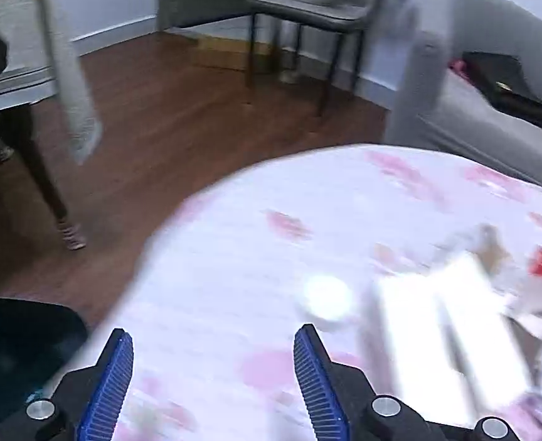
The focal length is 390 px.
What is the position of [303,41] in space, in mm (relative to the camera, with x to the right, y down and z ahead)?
(178, -845, 1688)

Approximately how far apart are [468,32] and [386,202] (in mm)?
1226

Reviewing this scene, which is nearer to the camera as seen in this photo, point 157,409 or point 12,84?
point 157,409

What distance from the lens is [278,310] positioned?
201 millimetres

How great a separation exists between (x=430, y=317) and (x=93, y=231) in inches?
35.33

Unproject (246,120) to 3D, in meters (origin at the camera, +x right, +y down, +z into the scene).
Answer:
(-0.083, -0.364, 1.377)

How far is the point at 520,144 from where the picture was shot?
858 millimetres

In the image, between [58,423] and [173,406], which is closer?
[58,423]

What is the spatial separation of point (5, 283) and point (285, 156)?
90.7 cm

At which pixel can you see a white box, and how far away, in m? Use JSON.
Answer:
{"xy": [415, 338], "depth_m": 0.156}

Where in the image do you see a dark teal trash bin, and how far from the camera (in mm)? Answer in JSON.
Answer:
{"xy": [7, 357], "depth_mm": 490}

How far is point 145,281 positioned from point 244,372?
7.5cm

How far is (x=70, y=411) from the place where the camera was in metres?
0.070

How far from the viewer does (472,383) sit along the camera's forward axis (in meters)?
0.136

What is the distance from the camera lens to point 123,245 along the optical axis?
2.876ft

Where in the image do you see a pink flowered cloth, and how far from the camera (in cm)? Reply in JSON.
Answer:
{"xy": [226, 250], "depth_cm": 22.5}

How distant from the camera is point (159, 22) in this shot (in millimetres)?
2105

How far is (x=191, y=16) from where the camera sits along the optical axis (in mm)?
2231

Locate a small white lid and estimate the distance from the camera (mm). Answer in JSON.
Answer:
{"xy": [327, 297], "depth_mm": 210}

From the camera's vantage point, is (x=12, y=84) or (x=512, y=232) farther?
(x=12, y=84)

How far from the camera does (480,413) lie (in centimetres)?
12.8
